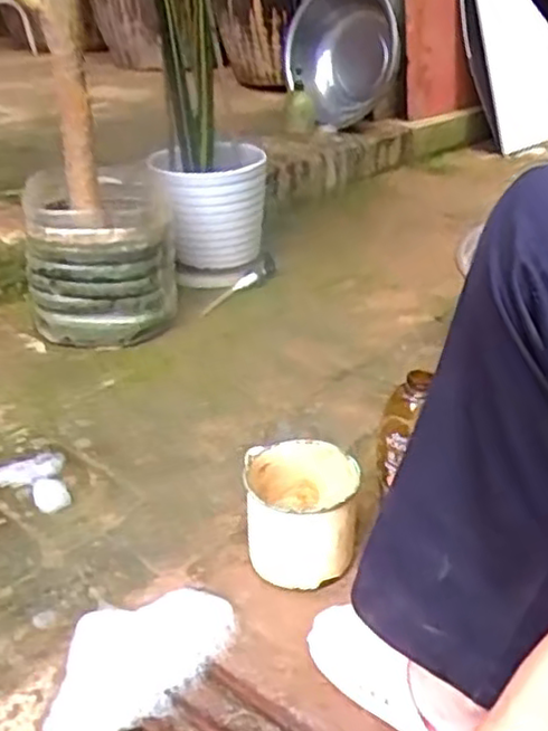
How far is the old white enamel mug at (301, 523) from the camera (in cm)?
80.8
